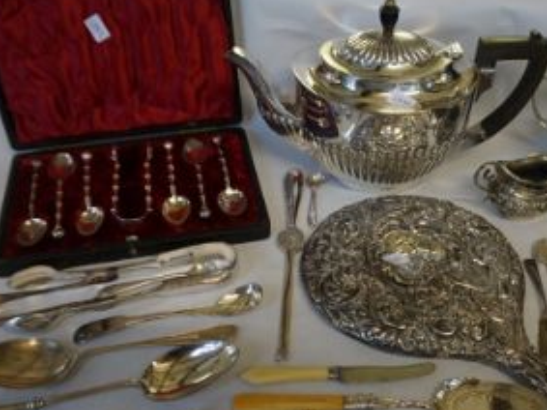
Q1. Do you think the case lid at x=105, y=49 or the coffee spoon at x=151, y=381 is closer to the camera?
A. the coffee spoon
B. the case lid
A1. A. the coffee spoon

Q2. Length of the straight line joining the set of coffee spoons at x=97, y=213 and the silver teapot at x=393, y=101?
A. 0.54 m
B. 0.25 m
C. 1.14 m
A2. B. 0.25 m

